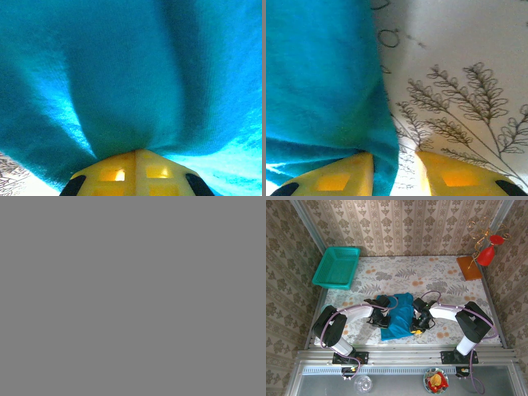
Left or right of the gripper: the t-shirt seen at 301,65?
Left

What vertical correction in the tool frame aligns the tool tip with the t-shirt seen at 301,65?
51 mm up

